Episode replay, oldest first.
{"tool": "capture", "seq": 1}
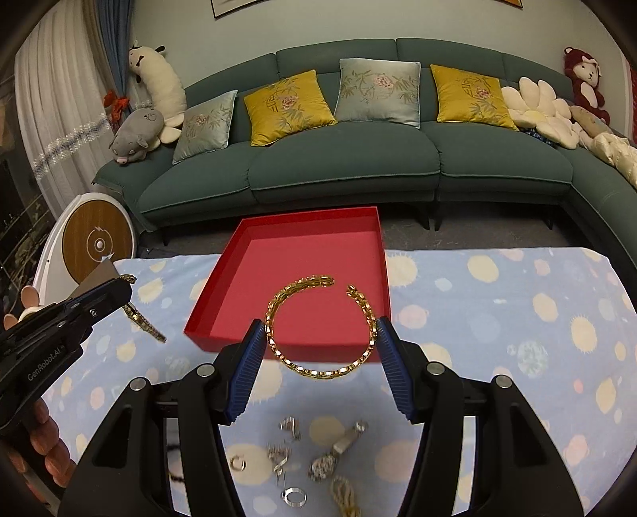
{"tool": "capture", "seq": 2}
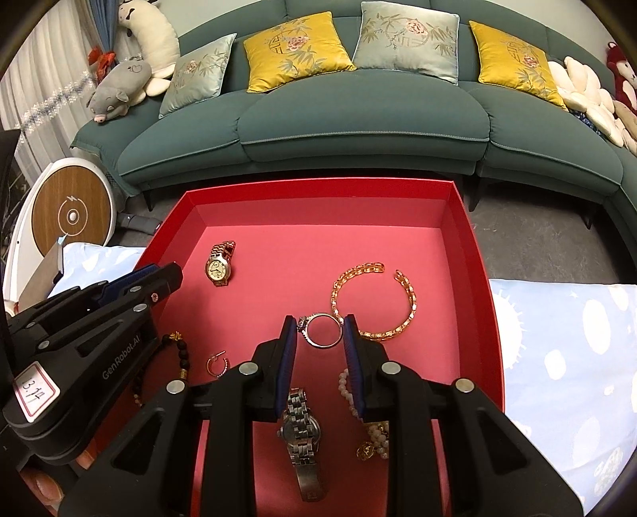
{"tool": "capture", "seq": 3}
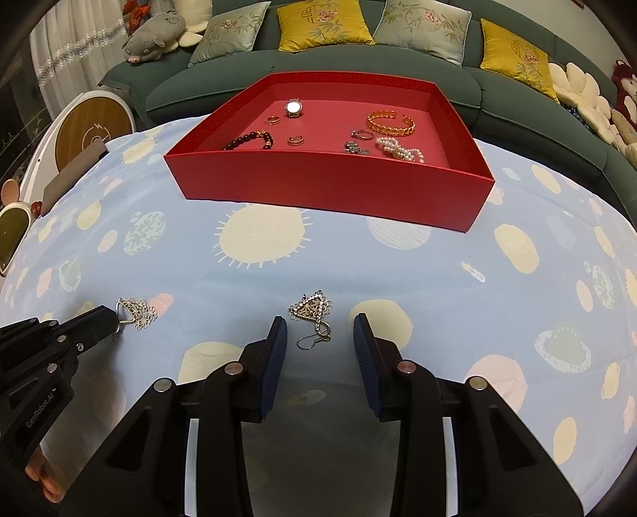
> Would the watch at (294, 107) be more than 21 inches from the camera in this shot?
no
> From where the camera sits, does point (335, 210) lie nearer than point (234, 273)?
no
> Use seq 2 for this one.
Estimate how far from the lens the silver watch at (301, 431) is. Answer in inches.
4.3 inches
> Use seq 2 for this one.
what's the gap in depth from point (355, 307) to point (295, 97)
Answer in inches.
17.4 inches
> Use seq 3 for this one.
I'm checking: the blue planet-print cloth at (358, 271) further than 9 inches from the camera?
no
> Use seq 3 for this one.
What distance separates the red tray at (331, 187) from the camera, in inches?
6.1 inches
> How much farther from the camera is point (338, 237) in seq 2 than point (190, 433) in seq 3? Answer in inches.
4.4 inches
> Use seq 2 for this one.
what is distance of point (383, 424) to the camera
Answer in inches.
4.0 inches
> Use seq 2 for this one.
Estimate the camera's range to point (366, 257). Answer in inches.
7.4 inches
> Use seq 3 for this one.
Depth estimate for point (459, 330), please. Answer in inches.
4.6 inches
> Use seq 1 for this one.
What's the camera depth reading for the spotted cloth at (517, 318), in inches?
9.1 inches
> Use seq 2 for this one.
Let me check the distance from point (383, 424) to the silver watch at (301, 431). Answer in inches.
1.7 inches
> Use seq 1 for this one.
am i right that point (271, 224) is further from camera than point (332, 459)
yes
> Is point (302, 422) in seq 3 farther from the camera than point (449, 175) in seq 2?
no
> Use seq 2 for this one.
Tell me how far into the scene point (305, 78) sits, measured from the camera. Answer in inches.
28.8 inches
